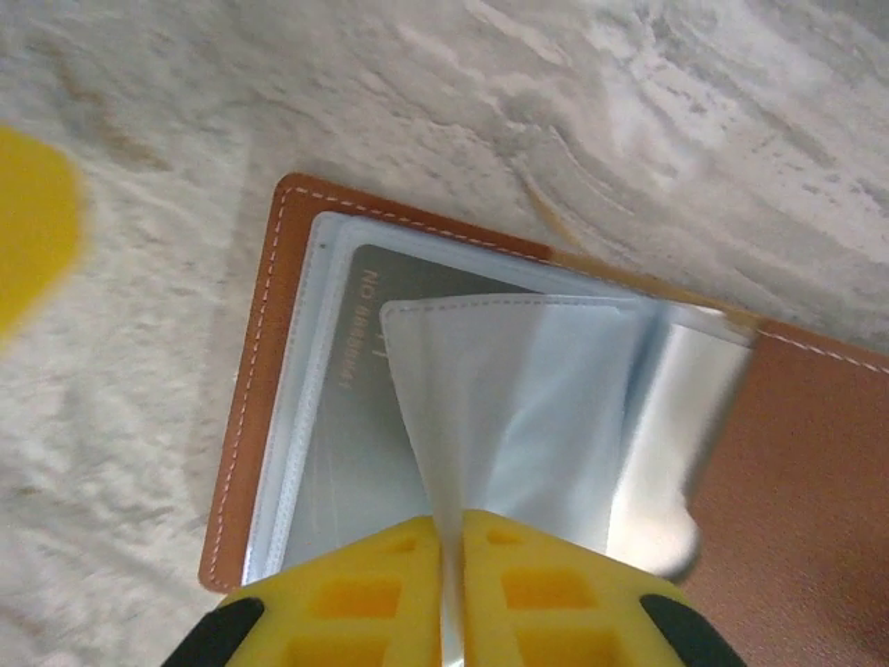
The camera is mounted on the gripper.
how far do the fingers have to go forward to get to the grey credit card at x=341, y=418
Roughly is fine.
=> 3 cm.
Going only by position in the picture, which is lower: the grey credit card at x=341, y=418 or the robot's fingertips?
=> The robot's fingertips.
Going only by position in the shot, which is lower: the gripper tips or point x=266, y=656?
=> Point x=266, y=656.
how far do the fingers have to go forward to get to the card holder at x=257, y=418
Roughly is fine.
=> 4 cm.
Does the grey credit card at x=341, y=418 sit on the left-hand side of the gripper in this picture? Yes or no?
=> Yes.
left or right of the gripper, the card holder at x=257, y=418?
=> Left.
